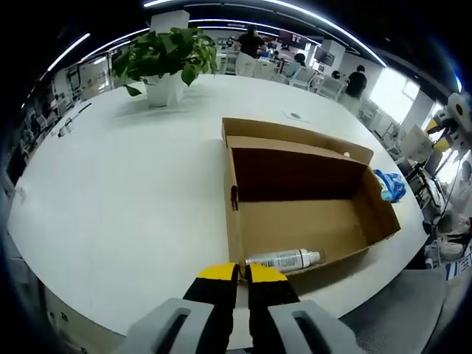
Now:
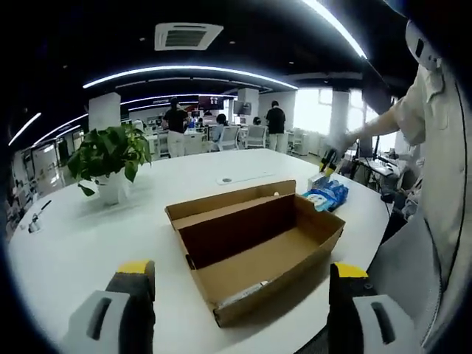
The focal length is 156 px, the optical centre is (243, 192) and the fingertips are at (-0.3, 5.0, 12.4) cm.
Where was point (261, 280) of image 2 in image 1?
[300, 248]
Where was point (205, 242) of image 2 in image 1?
[255, 173]
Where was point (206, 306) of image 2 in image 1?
[228, 250]
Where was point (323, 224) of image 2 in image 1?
[380, 218]
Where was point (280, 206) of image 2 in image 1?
[347, 170]
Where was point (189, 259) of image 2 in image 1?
[235, 193]
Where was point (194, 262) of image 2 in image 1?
[238, 197]
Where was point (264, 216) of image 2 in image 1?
[326, 172]
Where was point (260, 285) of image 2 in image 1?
[298, 255]
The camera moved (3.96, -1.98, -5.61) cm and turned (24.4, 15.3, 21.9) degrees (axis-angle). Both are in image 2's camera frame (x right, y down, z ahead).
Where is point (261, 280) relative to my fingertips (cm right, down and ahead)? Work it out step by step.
Same point in image 1: (300, 248)
Lens distortion: too large to triangulate
Depth ≈ 25.0 cm
Right of the camera ≈ 3.3 cm
Down from the camera ≈ 16.1 cm
From the fingertips = (right, down, depth) - fingertips = (3.3, 16.1, 25.0) - (-0.3, 5.0, 12.4) = (3.6, 11.1, 12.6) cm
Would the fingertips close on that exact spot? no
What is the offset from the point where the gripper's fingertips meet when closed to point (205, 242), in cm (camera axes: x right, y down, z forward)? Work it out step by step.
Same point in image 1: (255, 173)
Lens distortion: too large to triangulate
Depth ≈ 27.5 cm
Right of the camera ≈ -7.1 cm
Down from the camera ≈ 9.3 cm
From the fingertips = (right, down, depth) - fingertips = (-7.1, 9.3, 27.5) - (-0.3, 5.0, 12.4) = (-6.8, 4.3, 15.1) cm
Would the fingertips close on that exact spot? no
